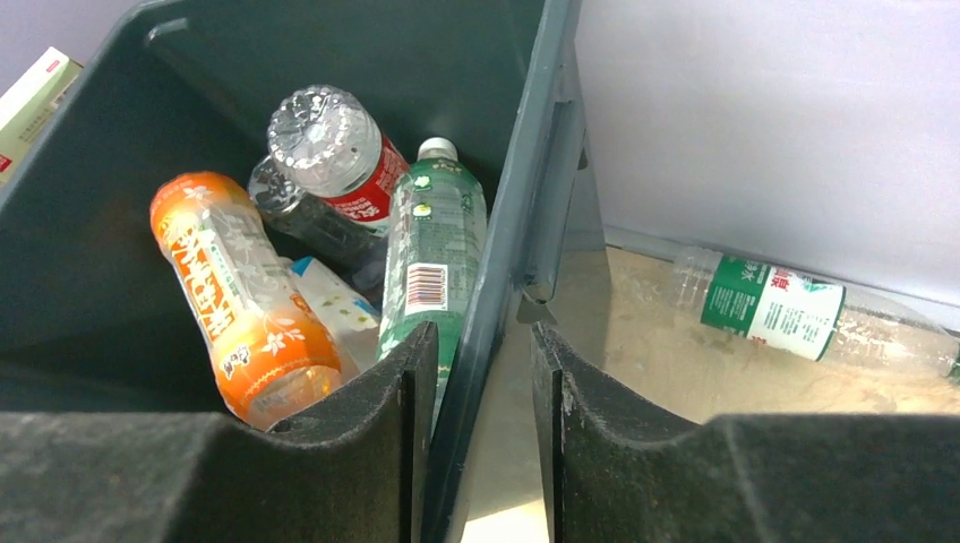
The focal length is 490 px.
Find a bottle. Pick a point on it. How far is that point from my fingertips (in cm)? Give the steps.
Where the fingertips would meet: at (484, 330), depth ≈ 15.0 cm
Bottle: at (838, 325), depth ≈ 36.1 cm
Forward = object depth - fingertip depth = 36.1 - 15.0 = 21.1 cm
Right of the fingertips ≈ 26.2 cm
Down from the fingertips ≈ 1.9 cm
Straight-line distance = √(forward² + right² + down²) = √(21.1² + 26.2² + 1.9²) = 33.7 cm
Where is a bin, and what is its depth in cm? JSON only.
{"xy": [457, 68], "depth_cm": 29.3}
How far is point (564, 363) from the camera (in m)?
0.104
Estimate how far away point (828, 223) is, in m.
0.363
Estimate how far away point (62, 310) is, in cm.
29.2
